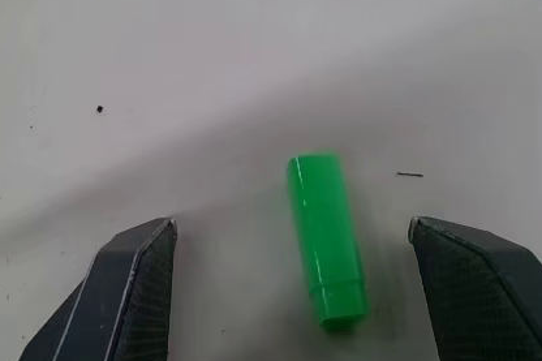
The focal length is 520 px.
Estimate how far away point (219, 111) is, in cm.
12.1
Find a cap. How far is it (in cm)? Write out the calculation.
Position in the image: (326, 240)
Edge pixels: (309, 154), (347, 330)
Span in the image = √((347 − 309)² + (330 − 154)²) = 180 px
Real span ≈ 3.6 cm
Distance = focal length × real span / span in the image = 520 × 3.6 / 180 = 10.4 cm
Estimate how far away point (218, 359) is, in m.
0.099
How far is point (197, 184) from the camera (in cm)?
11.3
